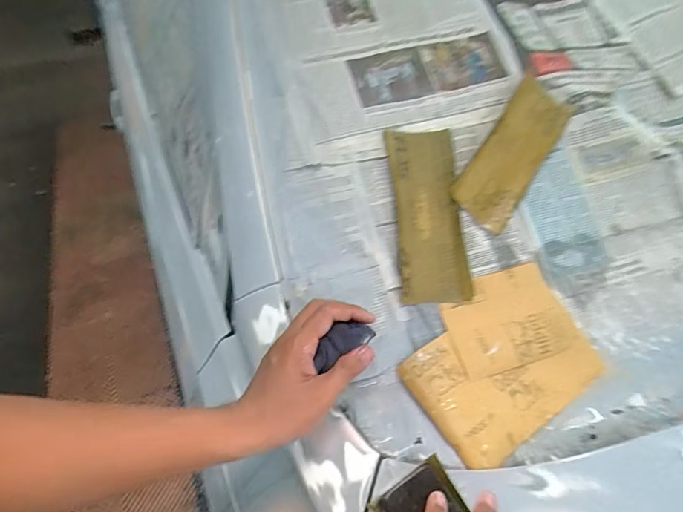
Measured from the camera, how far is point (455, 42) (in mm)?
626

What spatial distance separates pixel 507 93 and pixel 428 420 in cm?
44.6

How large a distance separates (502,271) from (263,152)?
33.7cm

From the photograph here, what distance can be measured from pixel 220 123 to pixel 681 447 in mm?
641

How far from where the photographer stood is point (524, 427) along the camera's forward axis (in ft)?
1.584

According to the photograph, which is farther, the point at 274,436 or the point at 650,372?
the point at 650,372

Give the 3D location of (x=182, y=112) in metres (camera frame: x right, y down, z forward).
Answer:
(-0.263, -0.239, 0.731)

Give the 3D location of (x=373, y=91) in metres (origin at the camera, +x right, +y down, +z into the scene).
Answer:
(0.043, -0.219, 0.586)

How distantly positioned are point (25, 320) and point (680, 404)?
2.218 metres

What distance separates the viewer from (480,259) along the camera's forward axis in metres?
0.555

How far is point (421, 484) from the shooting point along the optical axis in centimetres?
41.0

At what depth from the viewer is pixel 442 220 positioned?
21.91 inches

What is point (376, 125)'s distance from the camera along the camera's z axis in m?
0.583

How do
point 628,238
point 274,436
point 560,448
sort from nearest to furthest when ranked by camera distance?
point 274,436, point 560,448, point 628,238

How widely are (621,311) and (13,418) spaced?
643 millimetres

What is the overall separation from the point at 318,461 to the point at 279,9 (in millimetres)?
610

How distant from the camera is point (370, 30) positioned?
61.6 cm

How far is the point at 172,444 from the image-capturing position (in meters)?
0.354

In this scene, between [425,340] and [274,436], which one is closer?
[274,436]

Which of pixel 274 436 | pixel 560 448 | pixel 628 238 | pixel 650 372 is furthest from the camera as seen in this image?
pixel 628 238

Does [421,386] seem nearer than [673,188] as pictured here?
Yes

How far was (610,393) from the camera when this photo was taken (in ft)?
1.703

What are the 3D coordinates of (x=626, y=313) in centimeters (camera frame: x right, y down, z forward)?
(36.4, 7.3, 56.1)
